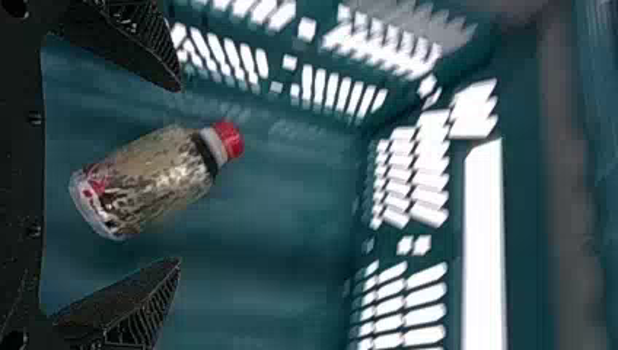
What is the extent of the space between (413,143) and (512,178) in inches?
4.32

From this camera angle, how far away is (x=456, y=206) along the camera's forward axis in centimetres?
22.7

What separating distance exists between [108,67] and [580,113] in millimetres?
385

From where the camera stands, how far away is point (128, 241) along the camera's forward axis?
0.955ft

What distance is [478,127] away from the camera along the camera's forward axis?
22.0 centimetres

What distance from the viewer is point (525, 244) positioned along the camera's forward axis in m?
0.173

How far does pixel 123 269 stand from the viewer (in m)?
0.286

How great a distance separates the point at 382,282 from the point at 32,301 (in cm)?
25.7

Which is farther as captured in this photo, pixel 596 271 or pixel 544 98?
pixel 544 98

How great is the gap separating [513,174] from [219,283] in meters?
0.265

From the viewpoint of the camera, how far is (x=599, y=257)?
0.141 m

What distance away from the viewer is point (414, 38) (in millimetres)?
221

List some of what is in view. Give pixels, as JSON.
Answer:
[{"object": "red-capped bottle", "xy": [149, 178]}]

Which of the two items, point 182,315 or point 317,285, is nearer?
point 182,315

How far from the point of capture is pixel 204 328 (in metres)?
0.295

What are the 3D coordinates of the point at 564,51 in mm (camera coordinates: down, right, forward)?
(-68, 142, 174)

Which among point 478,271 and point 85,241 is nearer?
point 478,271

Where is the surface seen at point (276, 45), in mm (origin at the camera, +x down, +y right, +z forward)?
(-102, -26, 251)
